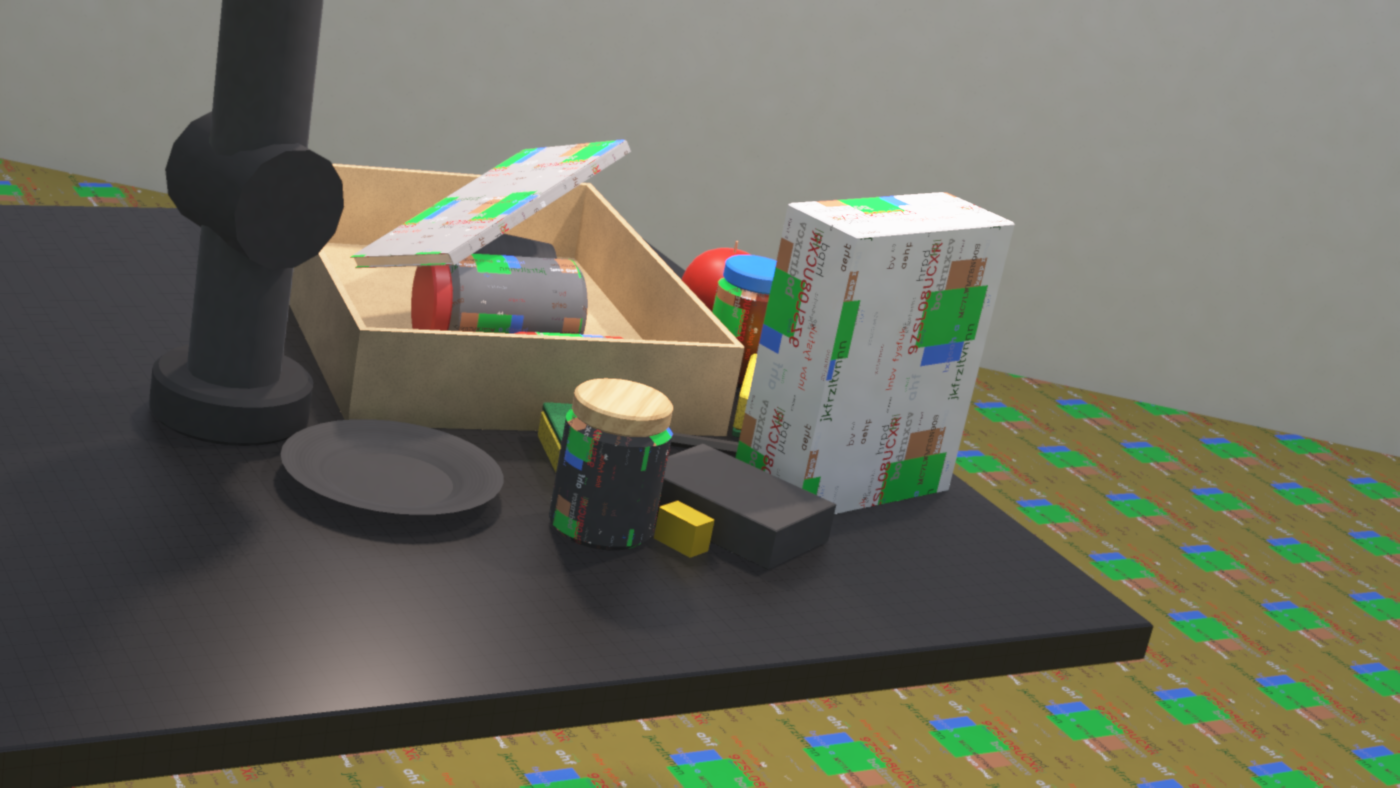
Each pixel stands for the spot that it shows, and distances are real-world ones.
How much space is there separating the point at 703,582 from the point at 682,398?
0.823 ft

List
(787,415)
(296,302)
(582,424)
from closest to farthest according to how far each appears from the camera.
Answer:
1. (582,424)
2. (787,415)
3. (296,302)

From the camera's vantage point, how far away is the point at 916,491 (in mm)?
1601

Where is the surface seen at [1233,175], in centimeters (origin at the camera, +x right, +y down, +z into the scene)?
(99.7, -40.8, 394.0)

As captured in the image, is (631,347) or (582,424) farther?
(631,347)

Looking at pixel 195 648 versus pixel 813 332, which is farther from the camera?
pixel 813 332

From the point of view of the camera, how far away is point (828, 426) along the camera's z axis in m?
1.500

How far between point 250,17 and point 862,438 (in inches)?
20.48

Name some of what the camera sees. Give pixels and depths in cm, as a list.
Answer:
- block (683, 529): 143.2 cm

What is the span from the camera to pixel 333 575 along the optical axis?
4.315 feet

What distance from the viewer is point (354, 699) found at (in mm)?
1184

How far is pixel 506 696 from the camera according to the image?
122.1cm

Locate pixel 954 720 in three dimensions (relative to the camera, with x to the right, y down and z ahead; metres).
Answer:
(0.335, 0.430, 2.779)

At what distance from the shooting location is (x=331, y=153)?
13.534 feet

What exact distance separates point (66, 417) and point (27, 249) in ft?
1.114

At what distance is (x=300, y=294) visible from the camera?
169.9 centimetres

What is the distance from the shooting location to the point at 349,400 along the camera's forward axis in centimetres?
152.9

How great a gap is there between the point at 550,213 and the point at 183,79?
236.4 centimetres
